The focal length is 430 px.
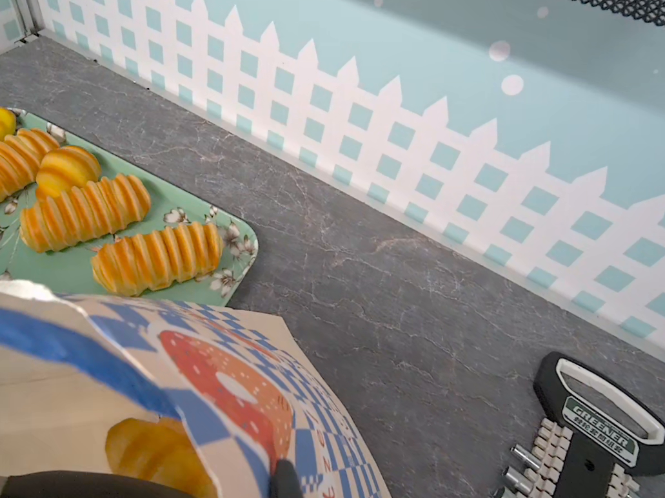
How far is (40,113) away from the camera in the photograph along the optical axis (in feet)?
1.947

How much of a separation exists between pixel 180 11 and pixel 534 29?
18.36 inches

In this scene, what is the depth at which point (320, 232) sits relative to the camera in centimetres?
57.5

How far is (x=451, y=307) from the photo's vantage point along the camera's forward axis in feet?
1.812

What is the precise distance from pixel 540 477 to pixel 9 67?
89.0 centimetres

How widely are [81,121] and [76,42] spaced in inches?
10.08

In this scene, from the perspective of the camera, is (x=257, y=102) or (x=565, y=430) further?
(x=257, y=102)

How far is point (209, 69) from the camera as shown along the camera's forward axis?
65.5 centimetres

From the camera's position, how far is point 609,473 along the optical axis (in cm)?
46.0

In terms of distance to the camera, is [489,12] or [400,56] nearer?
[489,12]

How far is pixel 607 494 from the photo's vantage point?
0.448 metres

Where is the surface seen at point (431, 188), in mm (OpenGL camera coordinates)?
(128, 77, -615)

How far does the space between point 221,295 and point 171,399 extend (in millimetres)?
420

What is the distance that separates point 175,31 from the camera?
2.098 feet

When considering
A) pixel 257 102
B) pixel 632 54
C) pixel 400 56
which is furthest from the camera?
pixel 257 102

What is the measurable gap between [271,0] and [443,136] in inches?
10.70

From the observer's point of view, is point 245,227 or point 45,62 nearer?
point 245,227

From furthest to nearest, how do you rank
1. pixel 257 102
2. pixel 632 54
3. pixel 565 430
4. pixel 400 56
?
pixel 257 102, pixel 400 56, pixel 565 430, pixel 632 54

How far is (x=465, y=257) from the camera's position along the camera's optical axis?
1.989ft

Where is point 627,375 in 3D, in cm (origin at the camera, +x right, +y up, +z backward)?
(32.9, -13.5, -55.3)

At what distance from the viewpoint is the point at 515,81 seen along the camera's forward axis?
0.493 meters

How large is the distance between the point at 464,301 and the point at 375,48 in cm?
30.7

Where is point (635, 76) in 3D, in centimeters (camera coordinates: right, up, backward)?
(27.6, 15.0, -45.1)
